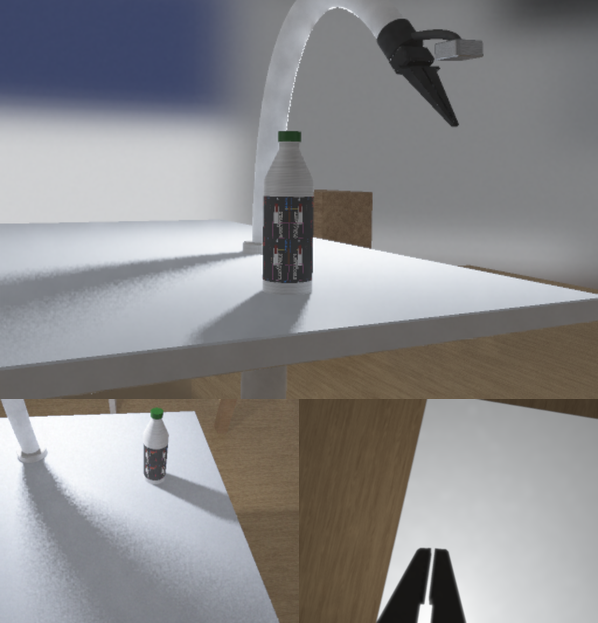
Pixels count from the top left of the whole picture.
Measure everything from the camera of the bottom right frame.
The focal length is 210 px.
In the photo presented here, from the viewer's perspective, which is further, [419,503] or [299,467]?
[299,467]

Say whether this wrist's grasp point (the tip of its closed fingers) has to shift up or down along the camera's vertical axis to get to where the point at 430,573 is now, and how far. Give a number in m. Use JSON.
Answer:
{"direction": "down", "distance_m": 0.076}

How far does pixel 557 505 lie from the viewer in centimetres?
29.9

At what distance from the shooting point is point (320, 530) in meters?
1.23

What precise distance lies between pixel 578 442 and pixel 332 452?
1285mm

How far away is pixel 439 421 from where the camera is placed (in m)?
0.32

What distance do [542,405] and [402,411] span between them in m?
0.74

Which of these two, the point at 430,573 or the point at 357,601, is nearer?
the point at 430,573

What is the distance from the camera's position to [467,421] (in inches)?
12.42

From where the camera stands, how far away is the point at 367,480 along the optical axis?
3.922 feet

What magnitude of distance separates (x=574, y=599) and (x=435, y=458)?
282mm

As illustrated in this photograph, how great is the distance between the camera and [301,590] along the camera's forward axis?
1.24m

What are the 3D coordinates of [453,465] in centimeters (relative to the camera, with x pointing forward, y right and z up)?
(31.7, 0.7, 6.8)

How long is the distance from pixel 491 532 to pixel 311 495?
127.5 cm

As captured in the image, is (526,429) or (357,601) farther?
(357,601)

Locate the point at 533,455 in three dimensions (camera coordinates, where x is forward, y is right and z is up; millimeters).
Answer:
(303, 122, 80)

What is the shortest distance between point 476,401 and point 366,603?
121.7 centimetres

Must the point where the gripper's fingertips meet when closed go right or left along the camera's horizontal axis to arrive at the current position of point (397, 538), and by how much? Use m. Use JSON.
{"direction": "left", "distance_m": 0.072}

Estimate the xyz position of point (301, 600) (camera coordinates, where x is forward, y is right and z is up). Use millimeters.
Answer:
(1236, -858, -524)

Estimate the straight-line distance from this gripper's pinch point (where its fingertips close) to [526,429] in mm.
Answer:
280

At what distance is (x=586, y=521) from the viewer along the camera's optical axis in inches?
11.57

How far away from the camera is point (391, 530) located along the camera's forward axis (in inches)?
46.28

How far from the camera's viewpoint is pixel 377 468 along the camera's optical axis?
1.19 meters

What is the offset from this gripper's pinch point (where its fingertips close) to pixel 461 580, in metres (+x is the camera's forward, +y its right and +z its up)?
(0.222, 0.026, -0.086)

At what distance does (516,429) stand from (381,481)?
1.00 metres
